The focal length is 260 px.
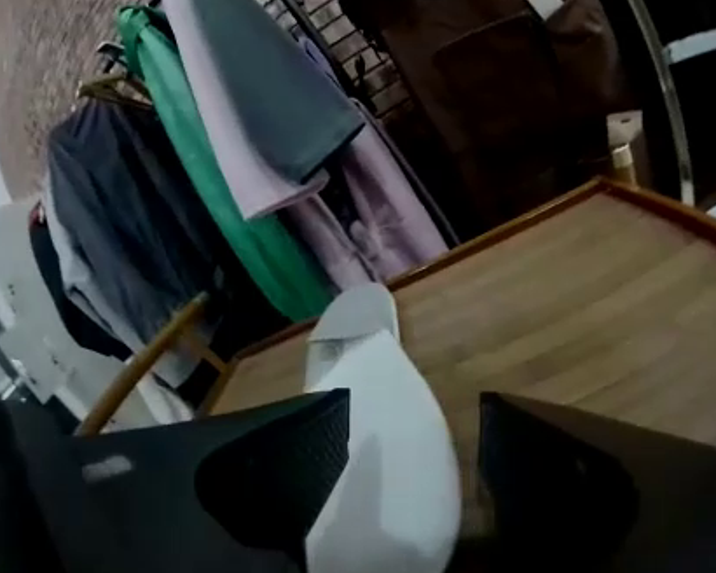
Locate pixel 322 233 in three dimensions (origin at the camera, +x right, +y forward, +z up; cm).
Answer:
(-6.0, 43.5, 8.7)

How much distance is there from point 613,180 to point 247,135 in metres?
0.442

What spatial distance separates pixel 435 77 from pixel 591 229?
0.863ft

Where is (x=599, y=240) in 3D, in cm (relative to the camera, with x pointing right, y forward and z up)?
(22.7, 18.3, 4.2)

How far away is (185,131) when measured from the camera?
0.346m

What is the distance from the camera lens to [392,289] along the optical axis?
36.3 cm

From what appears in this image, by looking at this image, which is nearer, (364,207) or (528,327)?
(528,327)

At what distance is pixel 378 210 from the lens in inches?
16.33

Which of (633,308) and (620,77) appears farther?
(620,77)

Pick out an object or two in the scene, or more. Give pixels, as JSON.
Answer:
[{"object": "slipper", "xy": [372, 476]}]

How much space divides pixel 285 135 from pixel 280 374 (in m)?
0.320

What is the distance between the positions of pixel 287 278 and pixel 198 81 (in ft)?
1.020

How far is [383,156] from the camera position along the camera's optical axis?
378 millimetres

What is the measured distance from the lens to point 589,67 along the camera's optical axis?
16.4 centimetres

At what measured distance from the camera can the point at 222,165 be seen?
31.2cm

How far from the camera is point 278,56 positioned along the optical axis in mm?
244

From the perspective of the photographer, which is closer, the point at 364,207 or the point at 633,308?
the point at 633,308

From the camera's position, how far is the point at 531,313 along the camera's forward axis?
189 millimetres
